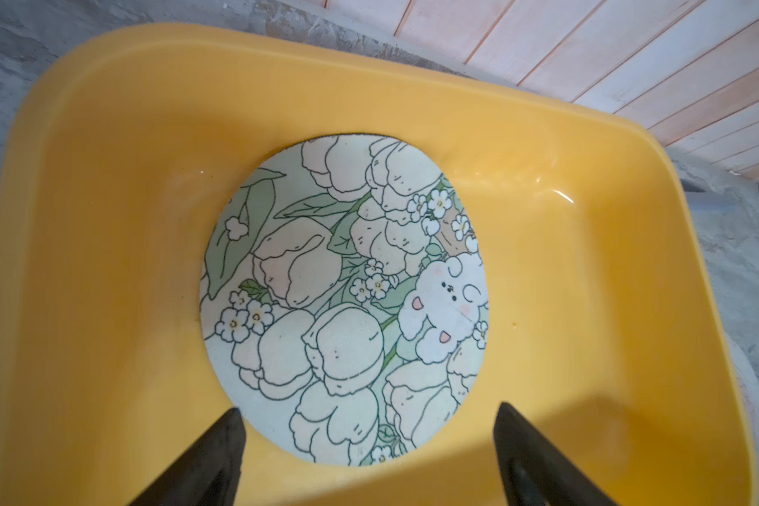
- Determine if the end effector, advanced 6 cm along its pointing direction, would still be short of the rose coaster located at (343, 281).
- yes
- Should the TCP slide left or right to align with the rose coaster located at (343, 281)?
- left
